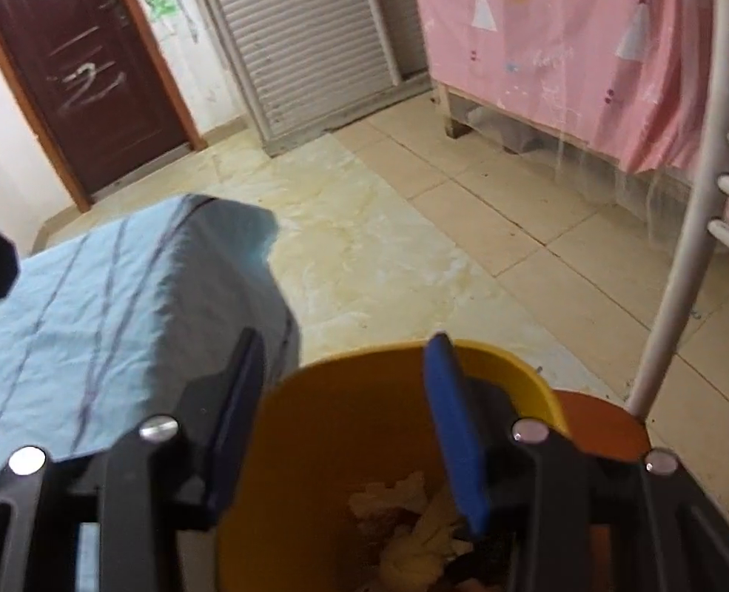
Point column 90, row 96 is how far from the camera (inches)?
81.0 inches

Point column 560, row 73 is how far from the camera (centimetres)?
104.8 centimetres

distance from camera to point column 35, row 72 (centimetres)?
181.5 centimetres

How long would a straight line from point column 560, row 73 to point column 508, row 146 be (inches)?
19.2 inches

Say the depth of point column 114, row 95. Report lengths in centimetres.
211.3 centimetres

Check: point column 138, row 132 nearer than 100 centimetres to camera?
no

